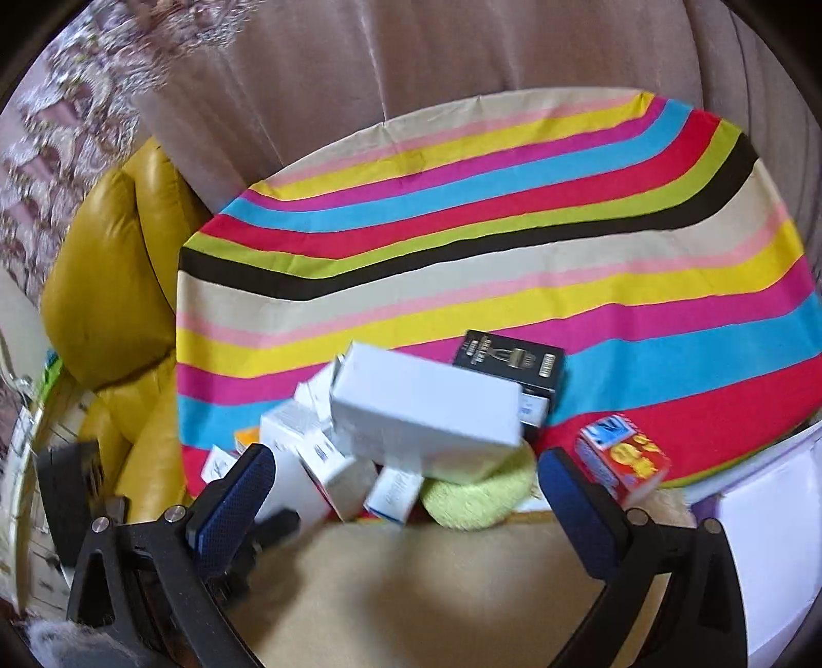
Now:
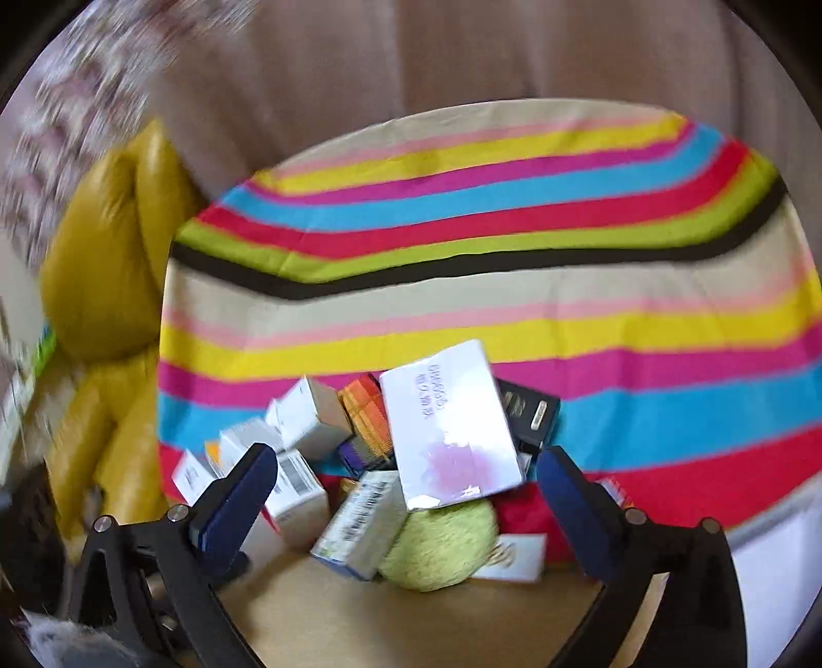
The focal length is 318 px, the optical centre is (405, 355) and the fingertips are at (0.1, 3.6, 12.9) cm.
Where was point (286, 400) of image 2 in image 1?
[315, 381]
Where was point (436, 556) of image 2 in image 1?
[472, 505]
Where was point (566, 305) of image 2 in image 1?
[559, 274]
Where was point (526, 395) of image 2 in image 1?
[534, 350]
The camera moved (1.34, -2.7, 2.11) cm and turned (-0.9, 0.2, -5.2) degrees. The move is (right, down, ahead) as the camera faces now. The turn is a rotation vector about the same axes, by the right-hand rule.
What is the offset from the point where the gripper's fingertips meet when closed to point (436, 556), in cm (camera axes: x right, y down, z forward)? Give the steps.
In image 1: (472, 505)
Lens distortion: too large to triangulate
Depth by eye ≈ 14.8 cm
Right of the camera ≈ 1.7 cm
Down from the camera ≈ 11.0 cm
From the fingertips = (right, down, depth) − fingertips = (1.7, 11.0, 14.8) − (0.1, 3.6, 12.9) = (1.6, 7.4, 1.9) cm
Would the fingertips close on that exact spot? no
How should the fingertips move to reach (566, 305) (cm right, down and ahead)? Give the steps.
In image 1: (559, 274)
Lens distortion: too large to triangulate
Depth by eye ≈ 27.2 cm
Right of the camera ≈ 15.4 cm
Down from the camera ≈ -4.7 cm
From the fingertips = (right, down, depth) − fingertips = (15.4, -4.7, 27.2) − (0.1, 3.6, 12.9) = (15.3, -8.3, 14.3) cm
Would the fingertips close on that exact spot? no
